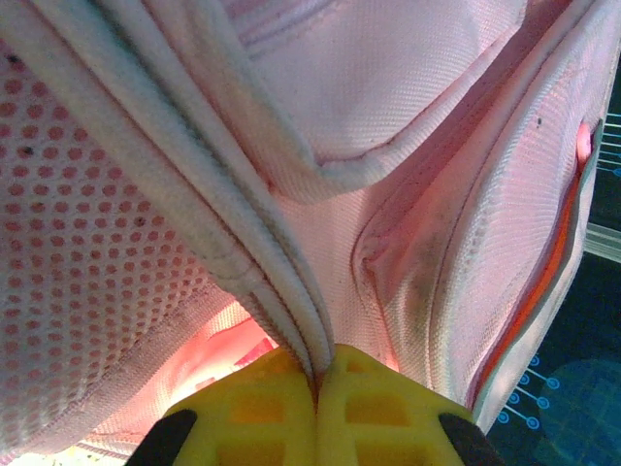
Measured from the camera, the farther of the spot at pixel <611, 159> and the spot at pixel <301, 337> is the spot at pixel <611, 159>.
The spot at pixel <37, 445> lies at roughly 7.6 cm from the camera.
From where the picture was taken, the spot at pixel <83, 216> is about 7.1 cm away.
